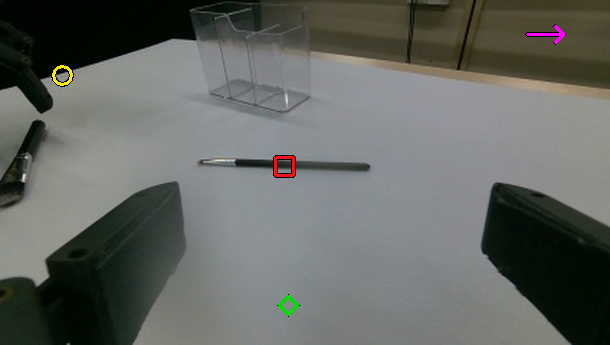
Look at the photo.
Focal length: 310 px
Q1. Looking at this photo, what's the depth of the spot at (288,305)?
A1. roughly 16.8 cm

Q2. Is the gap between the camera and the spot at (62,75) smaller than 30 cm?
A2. no

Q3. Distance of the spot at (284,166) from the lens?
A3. roughly 27.0 cm

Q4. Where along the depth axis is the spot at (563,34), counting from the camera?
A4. roughly 117.6 cm

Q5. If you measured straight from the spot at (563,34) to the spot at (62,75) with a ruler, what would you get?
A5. roughly 157.1 cm

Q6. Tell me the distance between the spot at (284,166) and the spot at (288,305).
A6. roughly 12.8 cm

